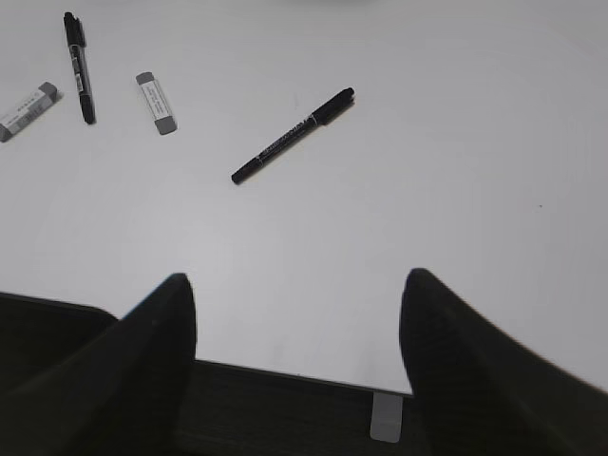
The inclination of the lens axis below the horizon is 64 deg.
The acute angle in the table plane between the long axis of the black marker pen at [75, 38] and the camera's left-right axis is 72 deg.
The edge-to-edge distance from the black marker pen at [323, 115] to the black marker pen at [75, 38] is 14 cm.
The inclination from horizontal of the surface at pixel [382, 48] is 0 deg.
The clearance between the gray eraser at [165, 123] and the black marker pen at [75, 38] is 4 cm.
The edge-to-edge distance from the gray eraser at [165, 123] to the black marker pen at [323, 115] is 7 cm.
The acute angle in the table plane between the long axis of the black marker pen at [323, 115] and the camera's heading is 47 deg.
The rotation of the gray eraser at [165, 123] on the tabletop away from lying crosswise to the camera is 65 deg.
